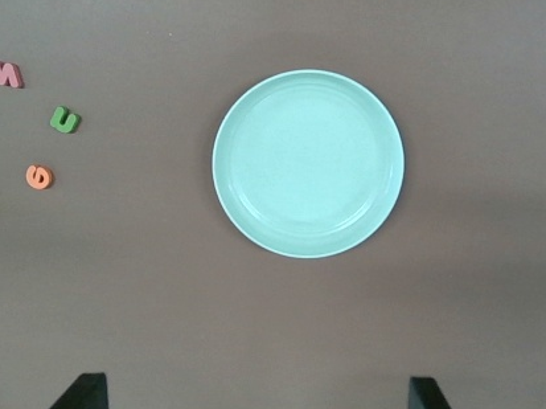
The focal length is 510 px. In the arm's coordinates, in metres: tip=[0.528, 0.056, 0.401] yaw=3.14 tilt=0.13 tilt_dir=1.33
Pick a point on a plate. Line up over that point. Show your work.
Plate: pixel (307, 160)
Going straight down, the gripper lands at: (293, 169)
Offset right in the image: about 0.015 m
Offset up in the image: about 0.010 m
Image right, in the arm's axes = (cos(yaw), sin(yaw)) = (cos(3.14), sin(3.14)) = (-1.000, 0.002)
Image up, in the arm's axes = (-sin(yaw), cos(yaw)) = (-0.002, -1.000)
Move = offset right * image right + offset up * image up = 0.015 * (-1.000, 0.002) + 0.010 * (-0.002, -1.000) = (-0.015, -0.010) m
New position = tip + move = (0.528, 0.056) + (-0.015, -0.010) = (0.513, 0.046) m
Distance to move = sqrt((-0.015)^2 + (-0.010)^2) = 0.018 m
Lined up already (within 0.02 m)? 0.018 < 0.02, so yes
